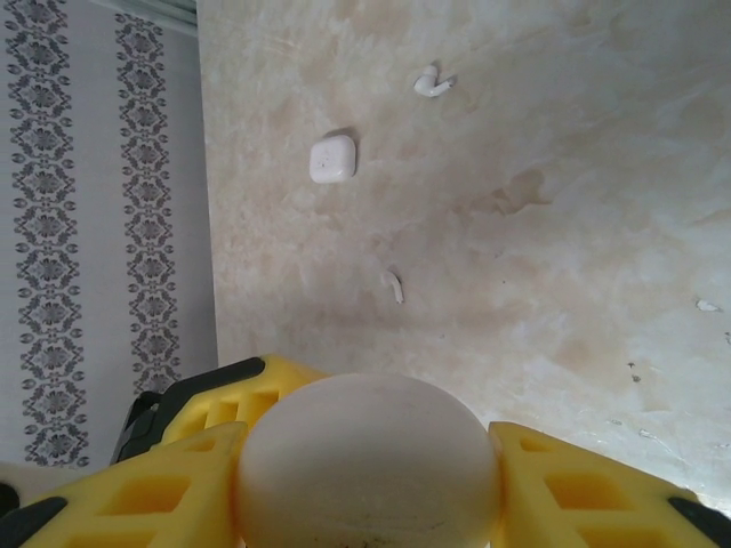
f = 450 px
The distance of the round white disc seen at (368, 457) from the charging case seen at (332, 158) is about 392 mm.
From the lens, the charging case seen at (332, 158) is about 434 mm away.
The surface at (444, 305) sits 364 mm from the camera.
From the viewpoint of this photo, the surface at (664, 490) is 64 mm away.
